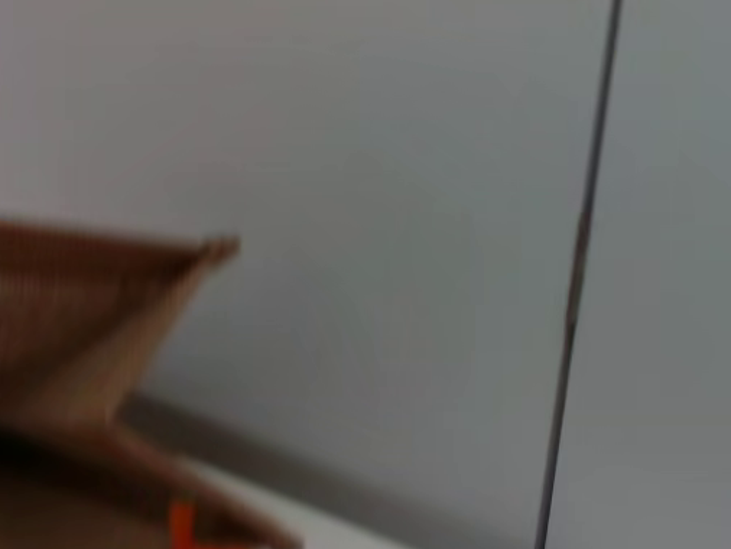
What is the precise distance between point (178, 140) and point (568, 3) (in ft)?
0.80

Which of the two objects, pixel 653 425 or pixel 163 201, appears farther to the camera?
pixel 163 201

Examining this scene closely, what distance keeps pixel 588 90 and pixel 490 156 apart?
0.171 ft

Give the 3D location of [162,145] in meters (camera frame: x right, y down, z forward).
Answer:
(-0.116, -0.074, 0.509)

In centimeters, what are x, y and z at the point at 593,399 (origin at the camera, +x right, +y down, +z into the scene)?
(9.6, 5.3, 36.7)

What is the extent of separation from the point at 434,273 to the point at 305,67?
0.12m

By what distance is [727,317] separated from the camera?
0.33 m

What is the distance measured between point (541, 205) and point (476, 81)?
6.2cm

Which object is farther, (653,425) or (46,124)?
(46,124)

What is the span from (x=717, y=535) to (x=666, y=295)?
97 mm

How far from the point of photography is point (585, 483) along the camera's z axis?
1.228 ft

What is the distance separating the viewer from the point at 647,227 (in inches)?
13.42

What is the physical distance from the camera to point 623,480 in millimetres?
363

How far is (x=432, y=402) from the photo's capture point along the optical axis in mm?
421

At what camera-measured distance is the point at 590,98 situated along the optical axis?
34.8 cm

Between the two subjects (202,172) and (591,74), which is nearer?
(591,74)

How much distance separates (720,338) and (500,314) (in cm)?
9.5

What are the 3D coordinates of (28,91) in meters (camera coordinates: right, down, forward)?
(-0.218, -0.118, 0.579)

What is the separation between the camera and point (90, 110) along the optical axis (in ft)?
1.79

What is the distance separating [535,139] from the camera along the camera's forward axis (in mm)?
366

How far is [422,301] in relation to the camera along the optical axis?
41.6 cm
